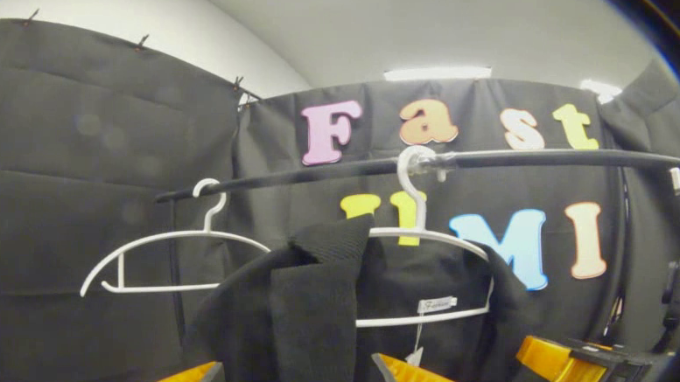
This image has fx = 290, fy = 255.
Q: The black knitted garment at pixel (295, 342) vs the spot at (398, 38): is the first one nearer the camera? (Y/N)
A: Y
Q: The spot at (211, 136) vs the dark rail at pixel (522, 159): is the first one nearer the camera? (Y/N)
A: N
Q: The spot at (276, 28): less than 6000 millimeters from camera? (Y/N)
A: Y
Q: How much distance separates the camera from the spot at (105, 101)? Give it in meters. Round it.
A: roughly 0.74 meters
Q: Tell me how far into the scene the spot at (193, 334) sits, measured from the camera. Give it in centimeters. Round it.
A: roughly 17 centimeters
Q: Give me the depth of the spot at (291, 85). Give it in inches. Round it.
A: roughly 118 inches
